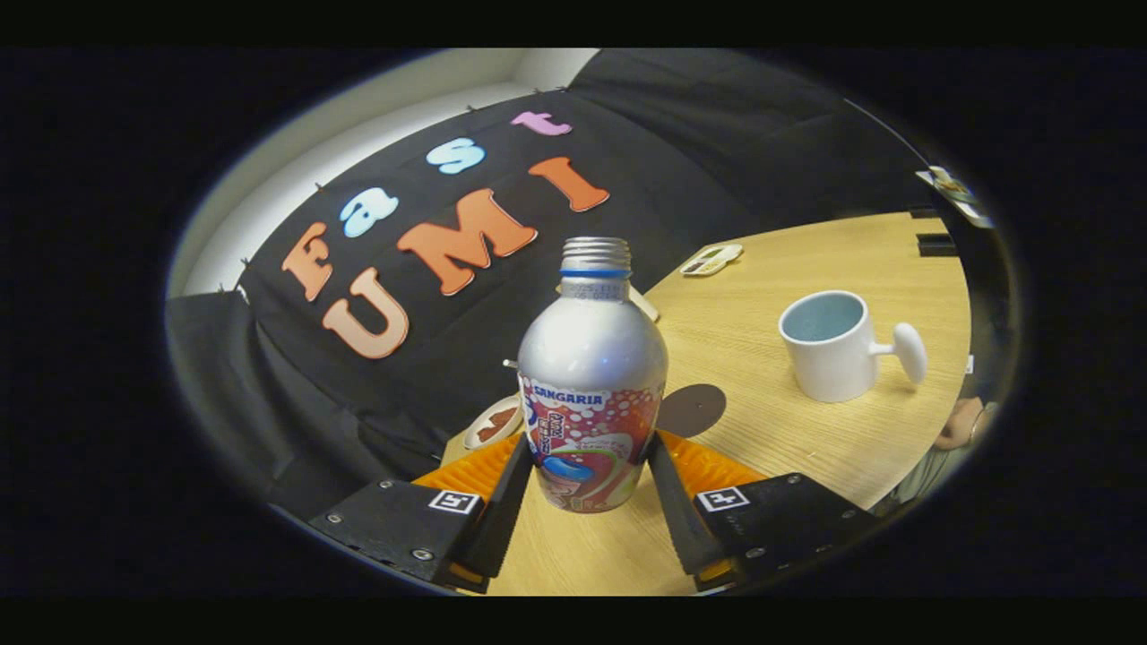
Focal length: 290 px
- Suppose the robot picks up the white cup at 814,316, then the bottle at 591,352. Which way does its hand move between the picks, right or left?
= left
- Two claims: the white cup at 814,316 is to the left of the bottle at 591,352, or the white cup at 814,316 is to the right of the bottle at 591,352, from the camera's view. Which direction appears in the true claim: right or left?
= right
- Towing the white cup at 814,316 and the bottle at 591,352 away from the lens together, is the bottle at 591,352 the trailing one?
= yes
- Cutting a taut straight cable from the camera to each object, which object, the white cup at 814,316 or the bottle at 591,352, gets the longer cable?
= the white cup
